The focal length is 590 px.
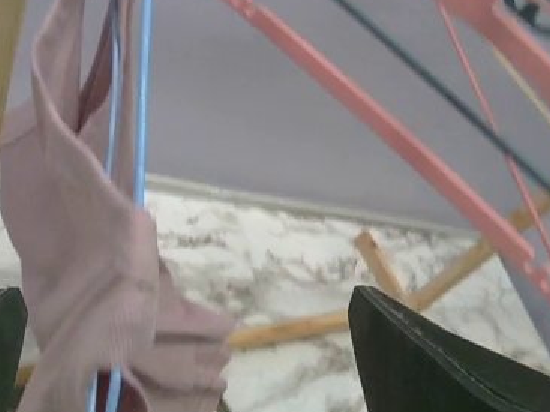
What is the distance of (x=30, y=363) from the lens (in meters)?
0.544

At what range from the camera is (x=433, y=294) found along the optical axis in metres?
0.792

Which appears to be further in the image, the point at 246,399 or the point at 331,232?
the point at 331,232

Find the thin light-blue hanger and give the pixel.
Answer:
(141, 56)

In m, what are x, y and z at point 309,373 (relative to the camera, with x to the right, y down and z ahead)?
(0.041, 0.203, 0.710)

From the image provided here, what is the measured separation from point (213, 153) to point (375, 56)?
9.57 inches

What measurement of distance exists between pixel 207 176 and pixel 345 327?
282 millimetres

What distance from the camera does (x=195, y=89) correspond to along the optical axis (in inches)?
28.17

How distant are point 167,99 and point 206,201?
6.47 inches

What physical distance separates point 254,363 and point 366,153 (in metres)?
0.356

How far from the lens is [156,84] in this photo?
0.698 metres

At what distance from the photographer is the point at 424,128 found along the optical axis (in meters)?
0.854

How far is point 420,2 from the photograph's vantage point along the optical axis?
2.251 ft

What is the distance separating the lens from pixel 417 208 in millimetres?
1000

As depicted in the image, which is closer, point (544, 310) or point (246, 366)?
point (246, 366)

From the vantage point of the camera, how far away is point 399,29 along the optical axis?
711mm

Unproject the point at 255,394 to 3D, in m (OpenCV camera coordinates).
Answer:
(-0.022, 0.213, 0.657)

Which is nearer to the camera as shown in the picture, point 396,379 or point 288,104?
point 396,379
